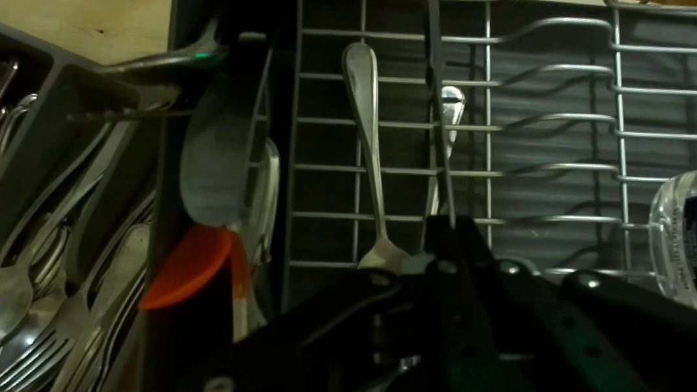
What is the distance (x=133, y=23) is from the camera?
371 millimetres

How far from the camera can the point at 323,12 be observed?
32.1cm

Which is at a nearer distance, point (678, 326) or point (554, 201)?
point (678, 326)

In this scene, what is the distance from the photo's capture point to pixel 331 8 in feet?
1.06

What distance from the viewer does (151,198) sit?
33.3 cm

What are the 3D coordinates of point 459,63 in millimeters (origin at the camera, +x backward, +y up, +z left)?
(-322, 89, -75)

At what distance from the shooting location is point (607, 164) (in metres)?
0.32

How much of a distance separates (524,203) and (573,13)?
0.14 metres

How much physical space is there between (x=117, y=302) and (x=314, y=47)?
21.3 cm

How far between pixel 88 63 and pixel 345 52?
169mm

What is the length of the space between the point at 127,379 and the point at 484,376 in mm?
293

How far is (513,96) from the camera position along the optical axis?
0.32 metres

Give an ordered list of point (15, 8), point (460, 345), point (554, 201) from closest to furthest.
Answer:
1. point (460, 345)
2. point (554, 201)
3. point (15, 8)

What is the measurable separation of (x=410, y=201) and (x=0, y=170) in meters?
0.26

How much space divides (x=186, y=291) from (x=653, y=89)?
1.046 feet

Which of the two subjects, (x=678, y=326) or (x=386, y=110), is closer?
(x=678, y=326)

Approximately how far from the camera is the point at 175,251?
0.646ft

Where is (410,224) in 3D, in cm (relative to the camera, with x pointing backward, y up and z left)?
(-30.6, -1.8, -4.0)

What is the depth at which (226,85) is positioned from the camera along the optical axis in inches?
7.20

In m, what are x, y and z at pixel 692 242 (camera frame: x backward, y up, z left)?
(-0.264, -0.026, -0.191)

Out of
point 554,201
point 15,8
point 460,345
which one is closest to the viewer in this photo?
point 460,345

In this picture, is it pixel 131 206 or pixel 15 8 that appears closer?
pixel 131 206

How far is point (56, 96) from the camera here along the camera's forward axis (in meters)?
0.33
